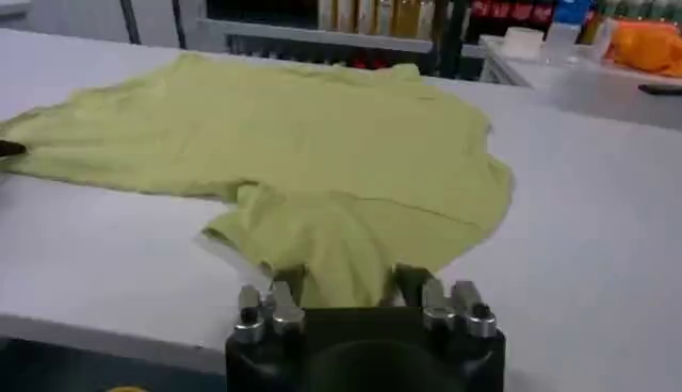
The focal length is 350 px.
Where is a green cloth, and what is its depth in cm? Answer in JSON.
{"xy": [348, 161], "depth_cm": 36.0}
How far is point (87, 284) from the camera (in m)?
0.21
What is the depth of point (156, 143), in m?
0.36
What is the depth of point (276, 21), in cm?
129.3
